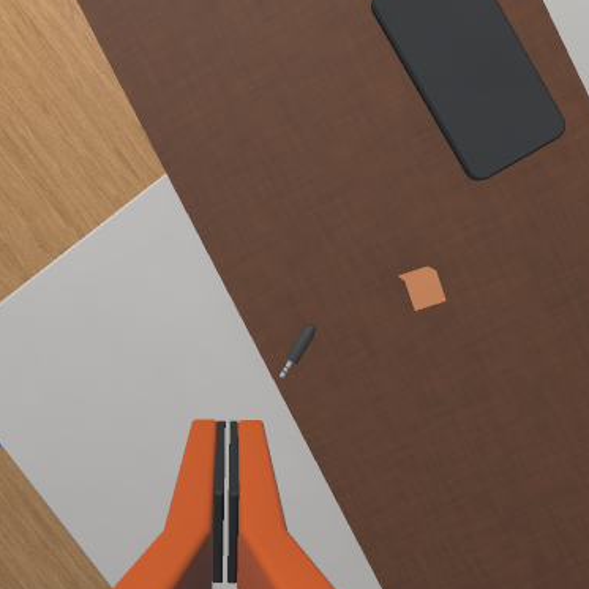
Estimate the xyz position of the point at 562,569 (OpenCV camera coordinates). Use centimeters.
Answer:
(18.6, 19.1, 42.3)

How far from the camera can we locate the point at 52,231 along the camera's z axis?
1.255m

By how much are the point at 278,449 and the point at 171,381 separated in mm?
92

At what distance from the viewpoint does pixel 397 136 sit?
0.363 m

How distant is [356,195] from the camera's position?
1.212ft

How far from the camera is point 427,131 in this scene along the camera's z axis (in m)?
0.363

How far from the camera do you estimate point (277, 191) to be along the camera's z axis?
1.204ft

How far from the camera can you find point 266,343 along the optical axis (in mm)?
386

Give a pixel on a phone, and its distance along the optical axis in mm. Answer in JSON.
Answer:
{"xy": [468, 63], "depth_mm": 348}

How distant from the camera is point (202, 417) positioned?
15.66 inches

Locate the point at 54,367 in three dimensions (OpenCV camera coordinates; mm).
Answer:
(-177, 54, 387)

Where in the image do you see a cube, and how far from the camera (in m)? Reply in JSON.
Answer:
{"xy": [422, 288], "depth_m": 0.361}

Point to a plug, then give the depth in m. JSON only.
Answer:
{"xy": [299, 348], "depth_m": 0.378}

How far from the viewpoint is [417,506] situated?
412mm
